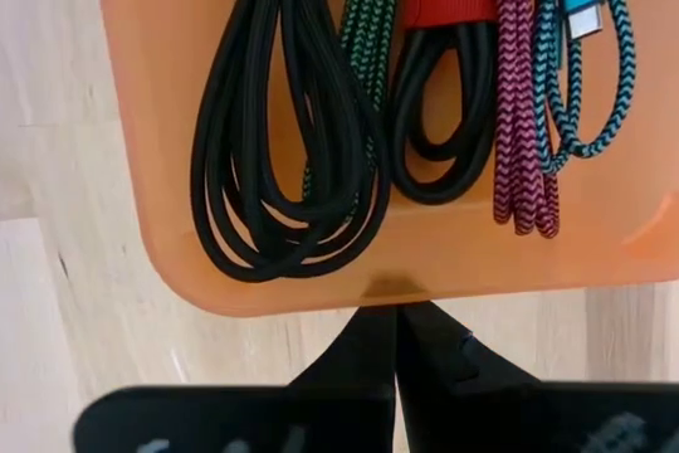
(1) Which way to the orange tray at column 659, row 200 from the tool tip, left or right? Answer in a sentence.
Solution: To line up with the orange tray, the gripper must shift right.
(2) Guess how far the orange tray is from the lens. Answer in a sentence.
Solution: In camera coordinates, the orange tray has a depth of 6in.
